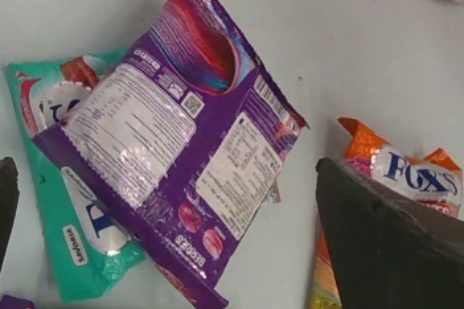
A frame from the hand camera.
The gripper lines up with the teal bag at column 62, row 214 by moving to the left.
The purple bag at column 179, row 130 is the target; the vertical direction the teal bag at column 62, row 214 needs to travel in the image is up.
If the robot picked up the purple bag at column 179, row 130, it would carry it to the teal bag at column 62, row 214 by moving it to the left in the frame.
